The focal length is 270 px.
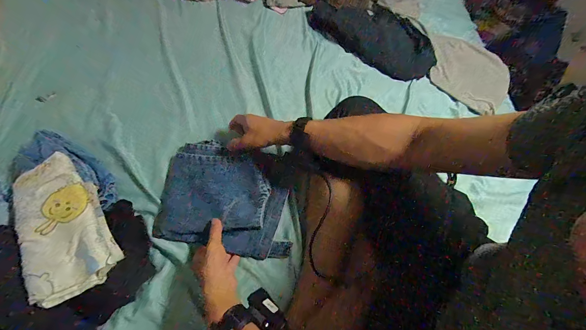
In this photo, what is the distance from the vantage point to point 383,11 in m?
0.750

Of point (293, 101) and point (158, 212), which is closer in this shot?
point (158, 212)

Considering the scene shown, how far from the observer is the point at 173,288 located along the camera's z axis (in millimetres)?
496

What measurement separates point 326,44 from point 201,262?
618 mm

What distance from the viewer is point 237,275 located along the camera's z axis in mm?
523

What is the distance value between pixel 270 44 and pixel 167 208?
1.606 feet

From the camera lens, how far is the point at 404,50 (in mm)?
726

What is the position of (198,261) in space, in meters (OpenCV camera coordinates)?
(-0.176, 0.179, 0.498)

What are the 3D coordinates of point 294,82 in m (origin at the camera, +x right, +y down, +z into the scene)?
(0.005, -0.213, 0.694)

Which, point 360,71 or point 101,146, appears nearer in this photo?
point 101,146

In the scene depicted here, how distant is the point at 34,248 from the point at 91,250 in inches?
3.21

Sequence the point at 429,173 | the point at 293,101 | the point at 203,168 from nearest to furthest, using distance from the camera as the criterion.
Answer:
the point at 429,173 → the point at 203,168 → the point at 293,101

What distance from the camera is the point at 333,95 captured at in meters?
0.709

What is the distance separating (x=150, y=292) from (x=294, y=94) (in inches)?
20.85

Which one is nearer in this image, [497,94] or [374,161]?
[374,161]

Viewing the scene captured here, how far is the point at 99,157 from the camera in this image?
21.91 inches

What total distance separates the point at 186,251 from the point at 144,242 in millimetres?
86

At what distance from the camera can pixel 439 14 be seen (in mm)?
819

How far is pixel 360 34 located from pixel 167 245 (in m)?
0.708

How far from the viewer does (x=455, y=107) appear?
0.683 metres

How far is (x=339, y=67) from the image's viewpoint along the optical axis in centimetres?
71.3

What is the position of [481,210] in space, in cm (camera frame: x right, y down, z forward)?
(41.1, 9.8, 58.1)

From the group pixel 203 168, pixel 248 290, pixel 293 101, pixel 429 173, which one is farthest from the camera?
pixel 293 101
